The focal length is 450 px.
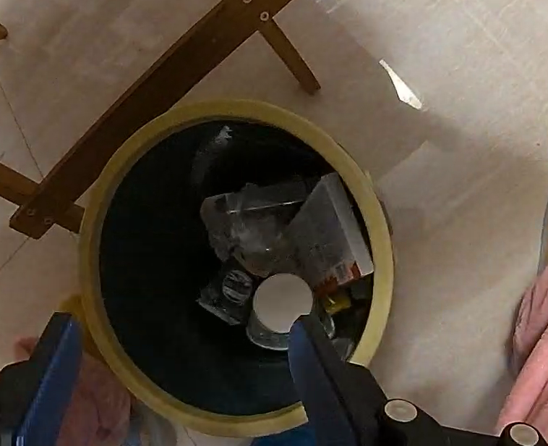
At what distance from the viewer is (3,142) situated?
77.9cm

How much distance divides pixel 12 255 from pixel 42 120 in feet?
0.914

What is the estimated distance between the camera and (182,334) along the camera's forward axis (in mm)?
439

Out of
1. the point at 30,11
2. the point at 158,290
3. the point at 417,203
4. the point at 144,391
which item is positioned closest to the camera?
the point at 144,391

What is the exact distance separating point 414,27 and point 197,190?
13.99 inches

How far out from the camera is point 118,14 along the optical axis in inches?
27.41

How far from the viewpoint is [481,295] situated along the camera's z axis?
1.669ft

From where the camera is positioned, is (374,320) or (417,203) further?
(417,203)

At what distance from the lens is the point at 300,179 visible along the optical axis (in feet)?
1.521

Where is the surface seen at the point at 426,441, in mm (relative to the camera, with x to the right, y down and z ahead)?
(29, 38, 70)

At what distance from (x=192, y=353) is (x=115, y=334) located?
0.297 feet

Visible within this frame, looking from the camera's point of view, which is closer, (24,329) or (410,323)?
(410,323)

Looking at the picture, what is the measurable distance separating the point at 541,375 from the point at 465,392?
0.226 meters

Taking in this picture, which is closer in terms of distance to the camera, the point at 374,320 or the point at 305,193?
the point at 374,320

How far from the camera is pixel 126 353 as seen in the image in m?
0.362

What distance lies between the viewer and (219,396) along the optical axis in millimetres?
369

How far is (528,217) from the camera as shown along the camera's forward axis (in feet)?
1.599

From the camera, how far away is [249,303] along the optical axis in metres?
0.493

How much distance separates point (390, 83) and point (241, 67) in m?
0.208

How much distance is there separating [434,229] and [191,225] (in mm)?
294

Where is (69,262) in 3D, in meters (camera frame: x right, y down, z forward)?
(-0.360, 0.072, 0.729)

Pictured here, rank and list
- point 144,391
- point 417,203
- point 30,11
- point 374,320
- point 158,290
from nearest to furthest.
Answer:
point 374,320 < point 144,391 < point 158,290 < point 417,203 < point 30,11

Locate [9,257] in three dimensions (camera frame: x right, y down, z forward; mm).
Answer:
(-525, 73, 777)
